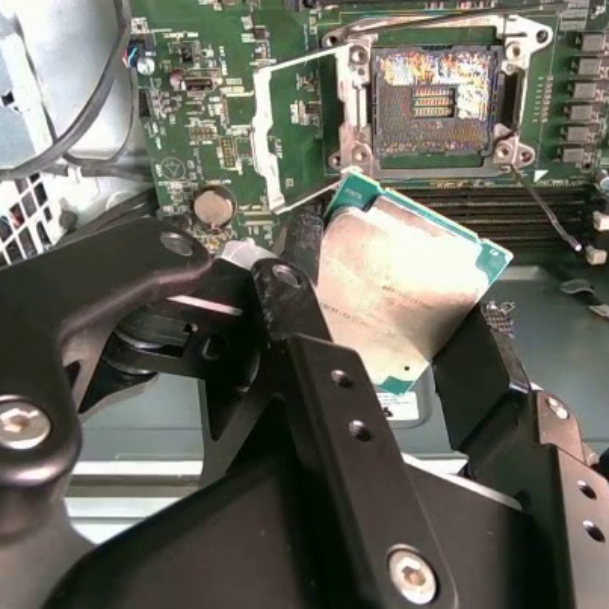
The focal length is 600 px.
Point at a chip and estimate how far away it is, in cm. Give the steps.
Location: (434, 95)
Endpoints: (374, 102), (495, 99)
Span in the image = √((495 − 374)² + (102 − 99)²) = 121 px
Actual span ≈ 5.7 cm
Distance = focal length × actual span / span in the image = 600 × 5.7 / 121 = 28.3 cm
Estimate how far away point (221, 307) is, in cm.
11.1
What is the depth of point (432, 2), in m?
0.258
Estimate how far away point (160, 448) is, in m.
0.223
